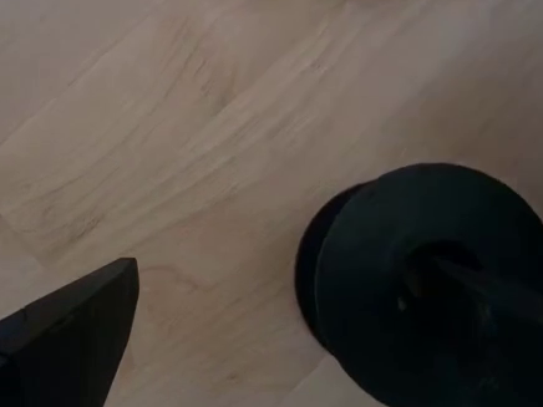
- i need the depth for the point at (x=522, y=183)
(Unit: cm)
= 15.9
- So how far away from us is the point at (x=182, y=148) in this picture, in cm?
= 14.3
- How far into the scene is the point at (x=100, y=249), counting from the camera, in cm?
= 13.7
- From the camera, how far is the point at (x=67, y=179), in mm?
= 137
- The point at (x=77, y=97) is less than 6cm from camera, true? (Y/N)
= N
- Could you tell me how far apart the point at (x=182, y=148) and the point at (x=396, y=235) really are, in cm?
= 7.8
